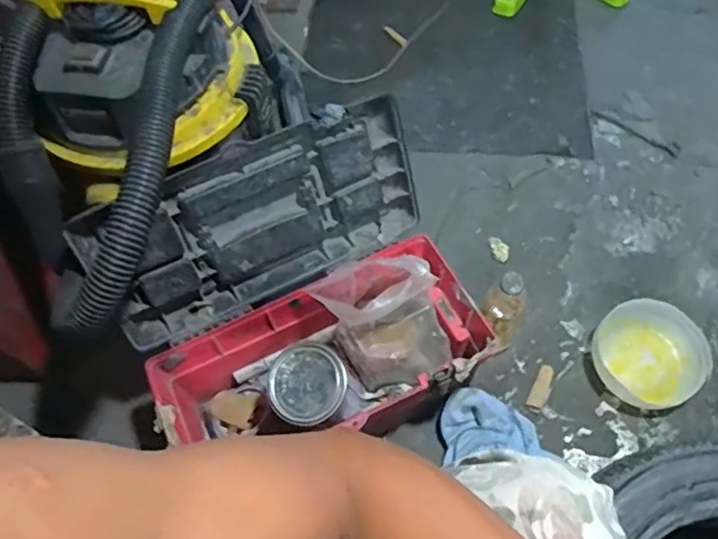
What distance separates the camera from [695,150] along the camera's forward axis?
1.124 meters

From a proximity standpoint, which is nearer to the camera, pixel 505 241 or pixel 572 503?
pixel 572 503

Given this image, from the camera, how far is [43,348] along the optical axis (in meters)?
0.896

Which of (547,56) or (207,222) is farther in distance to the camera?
(547,56)

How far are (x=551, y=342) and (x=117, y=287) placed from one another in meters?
0.652

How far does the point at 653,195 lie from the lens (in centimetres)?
107.4

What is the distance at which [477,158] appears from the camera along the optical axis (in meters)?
1.151

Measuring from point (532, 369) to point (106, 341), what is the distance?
677mm

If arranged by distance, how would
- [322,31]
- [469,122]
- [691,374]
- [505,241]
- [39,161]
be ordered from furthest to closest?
1. [322,31]
2. [469,122]
3. [505,241]
4. [691,374]
5. [39,161]

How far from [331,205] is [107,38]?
335 mm

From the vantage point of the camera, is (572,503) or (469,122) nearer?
(572,503)

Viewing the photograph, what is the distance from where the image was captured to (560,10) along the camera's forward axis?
1.356 m

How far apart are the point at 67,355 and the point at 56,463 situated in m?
0.774

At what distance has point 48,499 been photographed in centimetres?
20.3

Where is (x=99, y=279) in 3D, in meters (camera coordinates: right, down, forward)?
(-0.244, 0.009, 0.550)

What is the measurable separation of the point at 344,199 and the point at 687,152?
74.7cm

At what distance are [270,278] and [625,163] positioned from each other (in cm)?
72.8

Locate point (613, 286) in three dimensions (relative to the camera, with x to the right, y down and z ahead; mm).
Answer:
(425, 29, 976)

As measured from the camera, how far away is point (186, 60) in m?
0.674

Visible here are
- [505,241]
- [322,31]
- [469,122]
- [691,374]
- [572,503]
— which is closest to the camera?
[572,503]

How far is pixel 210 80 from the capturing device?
0.711 m

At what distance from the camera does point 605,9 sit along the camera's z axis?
1.343 metres

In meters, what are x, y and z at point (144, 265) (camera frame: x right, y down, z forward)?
(-0.266, -0.005, 0.724)
